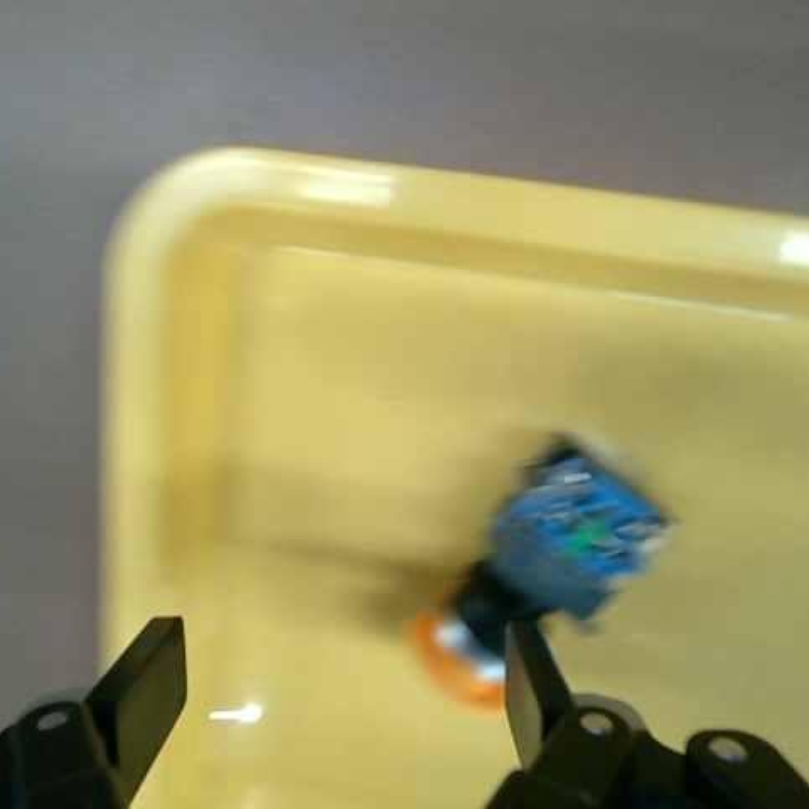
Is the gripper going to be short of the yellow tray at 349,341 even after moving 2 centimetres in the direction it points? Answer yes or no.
yes

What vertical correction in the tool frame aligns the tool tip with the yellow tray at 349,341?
up: 7.5 centimetres

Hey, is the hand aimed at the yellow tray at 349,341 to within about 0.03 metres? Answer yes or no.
no

